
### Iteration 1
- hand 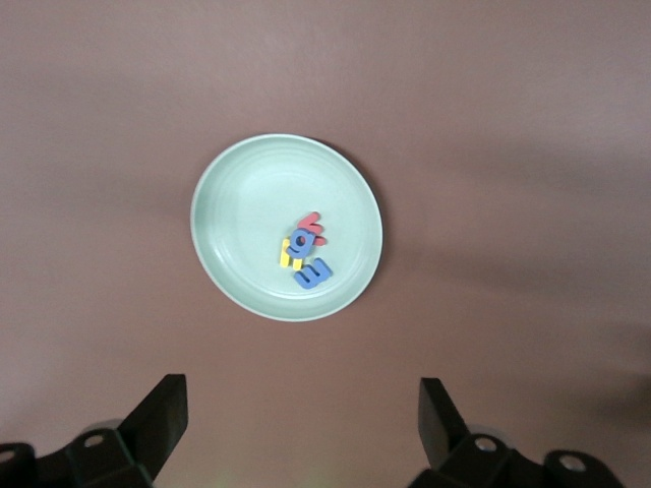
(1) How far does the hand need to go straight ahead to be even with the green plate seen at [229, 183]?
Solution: About 257 mm.

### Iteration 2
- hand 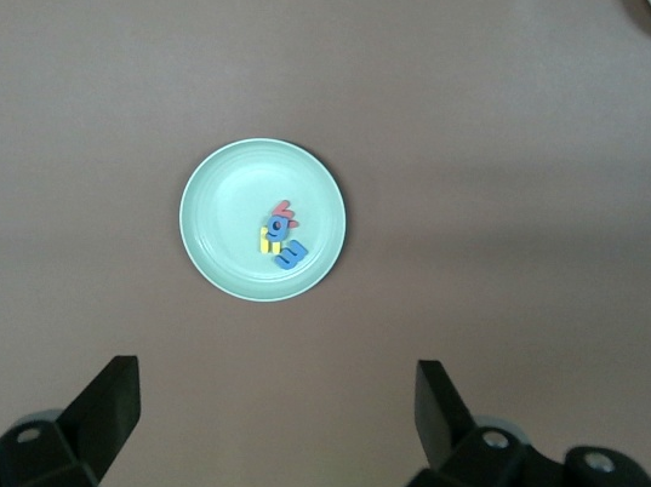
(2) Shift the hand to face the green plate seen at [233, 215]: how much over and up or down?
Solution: Left 83 mm, up 14 mm.
